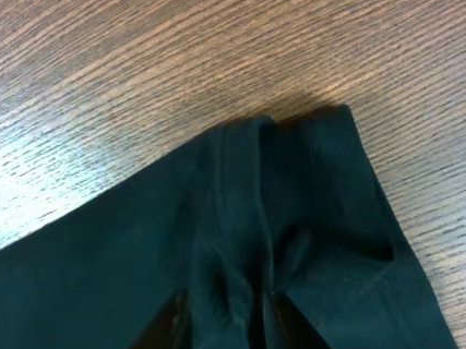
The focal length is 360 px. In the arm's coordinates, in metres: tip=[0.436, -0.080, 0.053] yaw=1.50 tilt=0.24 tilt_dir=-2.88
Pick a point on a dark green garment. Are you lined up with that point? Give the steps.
Dark green garment: at (257, 204)
Going straight down, the gripper lands at: (245, 235)
Offset right in the image ≈ 0.004 m
Offset up in the image ≈ 0.013 m
Image right, in the arm's axes = (cos(yaw), sin(yaw)) = (cos(1.50), sin(1.50)) = (0.071, 0.997)
Image up, in the arm's axes = (-sin(yaw), cos(yaw)) = (-0.997, 0.071)
Move = offset right * image right + offset up * image up = 0.004 * (0.071, 0.997) + 0.013 * (-0.997, 0.071) = (-0.013, 0.005) m
Goal = tip + move = (0.436, -0.080) + (-0.013, 0.005) = (0.423, -0.075) m
Length of the move = sqrt((-0.013)^2 + 0.005^2) = 0.014 m
Lined up (within 0.02 m)? 0.014 < 0.02, so yes
